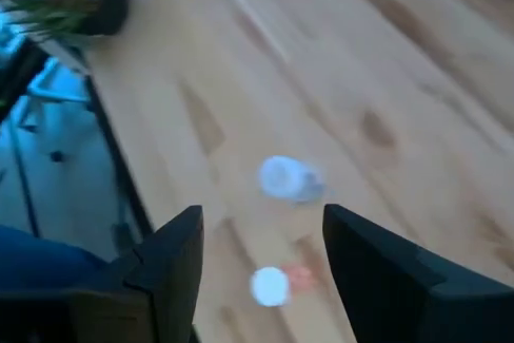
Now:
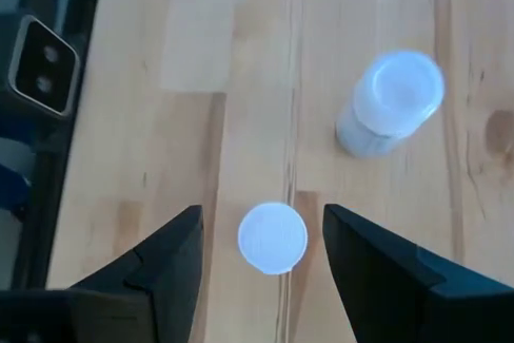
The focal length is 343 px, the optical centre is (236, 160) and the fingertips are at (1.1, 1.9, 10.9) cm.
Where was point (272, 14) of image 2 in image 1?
[225, 160]
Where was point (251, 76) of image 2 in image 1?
[238, 198]
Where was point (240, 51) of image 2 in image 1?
[222, 187]
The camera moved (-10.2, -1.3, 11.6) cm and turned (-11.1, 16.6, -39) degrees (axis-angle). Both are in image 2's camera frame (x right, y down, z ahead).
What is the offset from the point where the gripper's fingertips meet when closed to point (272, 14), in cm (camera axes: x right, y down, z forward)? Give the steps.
Match in image 1: (225, 160)
Lens distortion: small
Without the rotation = (225, 160) rotated by (11.1, -16.6, 39) degrees = (154, 54)
Parallax in x = 154 - 272 = -118 px
Pixels from centre = 154 - 236 = -82 px
Depth = (focal length * move right - pixels from centre * move ahead) / parallax = (343 * (-10.2) - (-82) * 11.6) / (-118) = (-3498.6 - (-951.2)) / (-118) = -2547.4 / (-118) = 21.6 cm
Right of the camera = (x - centre x) * depth / focal length = (272 - 236) * 21.6 / 343 = 2.3 cm
Down from the camera = (y - centre y) * depth / focal length = (14 - 160) * 21.6 / 343 = -9.2 cm
Offset = (right, down, depth) - fingertips = (2.3, -9.2, 21.6) - (1.1, 1.9, 10.9) = (1.2, -11.1, 10.7) cm
Would closing now pinch that exact spot? no
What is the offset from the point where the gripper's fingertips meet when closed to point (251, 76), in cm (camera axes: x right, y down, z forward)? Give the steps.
Match in image 1: (238, 198)
Lens distortion: small
Without the rotation = (238, 198) rotated by (11.1, -16.6, 39) degrees = (140, 95)
Parallax in x = 140 - 251 = -111 px
Pixels from centre = 140 - 236 = -96 px
Depth = (focal length * move right - pixels from centre * move ahead) / parallax = (343 * (-10.2) - (-96) * 11.6) / (-111) = (-3498.6 - (-1113.6)) / (-111) = -2385 / (-111) = 21.5 cm
Right of the camera = (x - centre x) * depth / focal length = (251 - 236) * 21.5 / 343 = 0.9 cm
Down from the camera = (y - centre y) * depth / focal length = (76 - 160) * 21.5 / 343 = -5.3 cm
Offset = (right, down, depth) - fingertips = (0.9, -5.3, 21.5) - (1.1, 1.9, 10.9) = (-0.2, -7.2, 10.6) cm
Would closing now pinch that exact spot? no
